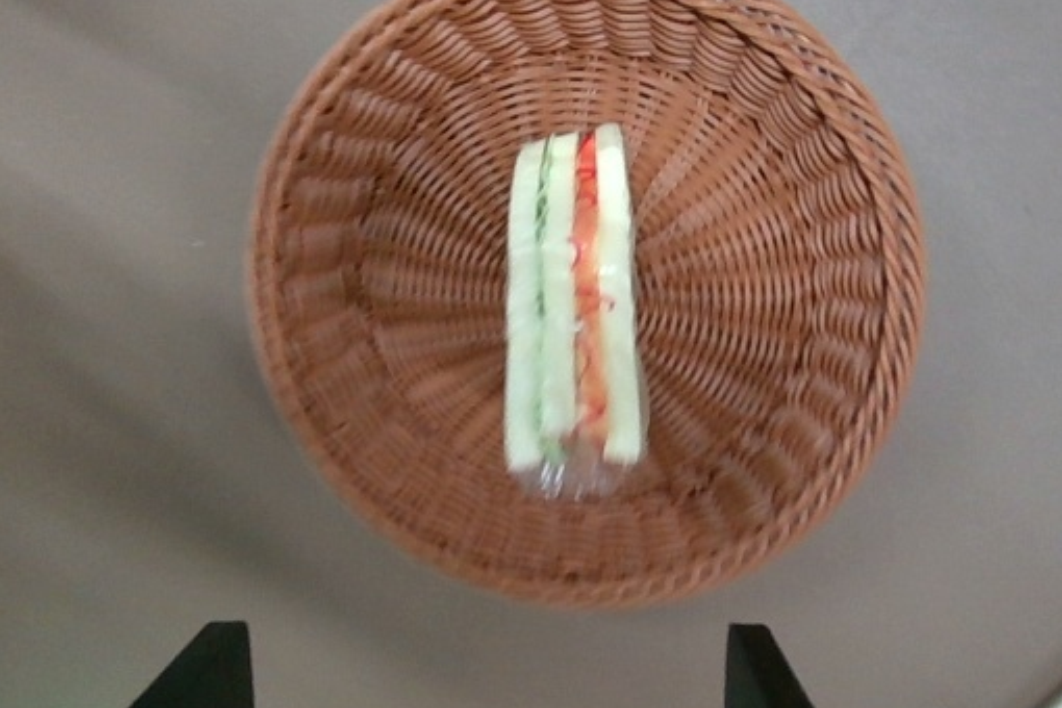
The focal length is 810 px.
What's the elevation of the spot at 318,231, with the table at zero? It's 2.9 cm up.
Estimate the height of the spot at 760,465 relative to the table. Its height is 2.6 cm.
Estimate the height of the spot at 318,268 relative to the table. Its height is 2.6 cm.
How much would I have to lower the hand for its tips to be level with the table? The tips are 25.8 cm up.
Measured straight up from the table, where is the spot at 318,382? Its height is 3.5 cm.
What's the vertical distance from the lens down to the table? The camera is at 39.4 cm.
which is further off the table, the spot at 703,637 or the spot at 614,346 It's the spot at 614,346.
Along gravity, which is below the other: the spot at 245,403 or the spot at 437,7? The spot at 245,403 is lower.
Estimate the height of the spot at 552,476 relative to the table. It's 12.5 cm up.
